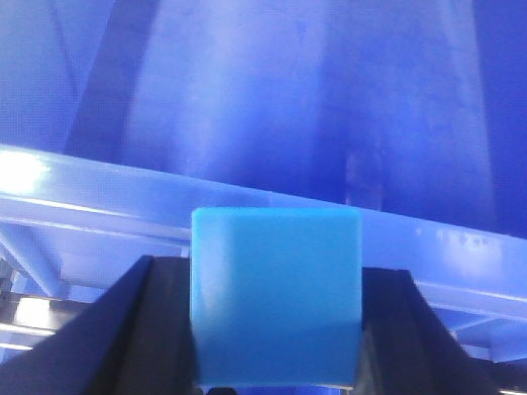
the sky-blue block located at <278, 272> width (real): 3.3 centimeters
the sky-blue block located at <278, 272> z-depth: 9.6 centimeters
